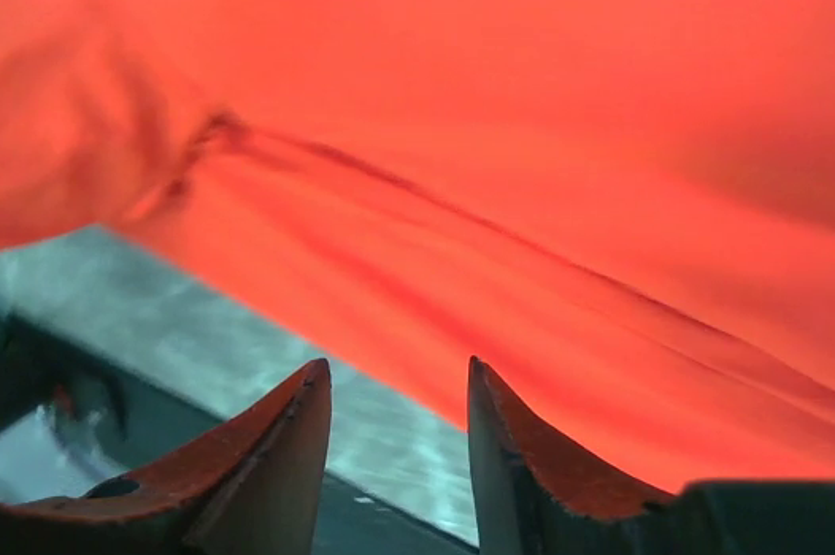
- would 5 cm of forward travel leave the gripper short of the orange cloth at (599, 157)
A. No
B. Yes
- B
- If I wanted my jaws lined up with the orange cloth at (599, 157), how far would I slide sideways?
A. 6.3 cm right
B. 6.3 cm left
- A
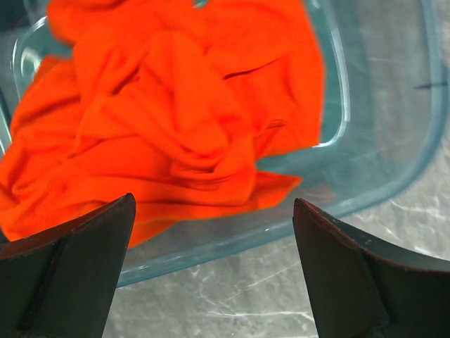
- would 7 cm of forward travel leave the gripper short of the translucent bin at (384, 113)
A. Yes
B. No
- A
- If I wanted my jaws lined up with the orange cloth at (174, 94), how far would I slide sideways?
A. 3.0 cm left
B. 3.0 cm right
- A
